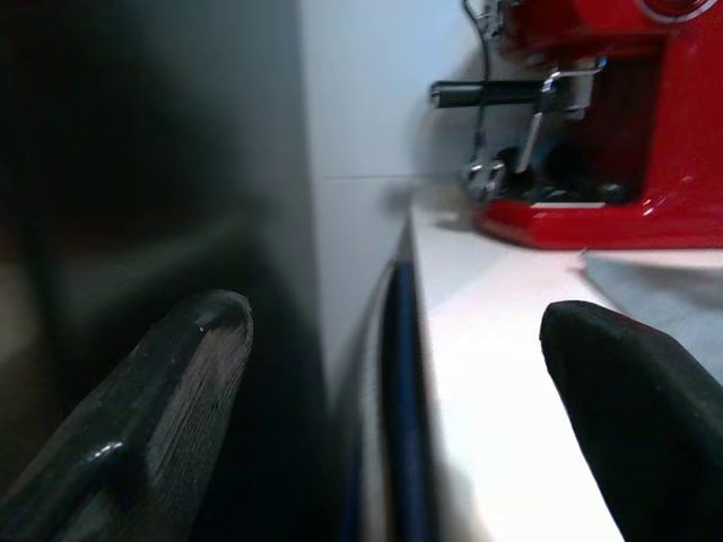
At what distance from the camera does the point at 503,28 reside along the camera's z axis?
0.426 meters

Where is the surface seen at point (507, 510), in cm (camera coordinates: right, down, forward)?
(4.6, 7.7, 14.7)

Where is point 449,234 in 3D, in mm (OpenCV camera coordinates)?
(88, -38, 481)

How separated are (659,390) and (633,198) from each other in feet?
1.324

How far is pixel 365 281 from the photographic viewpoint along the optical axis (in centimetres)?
66.8

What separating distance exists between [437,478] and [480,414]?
3.9cm

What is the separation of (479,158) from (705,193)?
0.635 feet

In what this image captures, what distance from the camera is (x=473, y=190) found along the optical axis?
44.5 centimetres

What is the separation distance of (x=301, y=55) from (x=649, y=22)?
37.6 cm

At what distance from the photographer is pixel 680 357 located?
2.75 inches

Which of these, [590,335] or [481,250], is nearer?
[590,335]

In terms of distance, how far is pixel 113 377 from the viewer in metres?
0.065

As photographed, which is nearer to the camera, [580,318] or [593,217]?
[580,318]

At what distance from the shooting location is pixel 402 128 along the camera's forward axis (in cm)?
59.7

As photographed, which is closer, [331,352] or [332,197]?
[332,197]

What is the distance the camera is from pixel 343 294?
0.676m

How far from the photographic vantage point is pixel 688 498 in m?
0.061
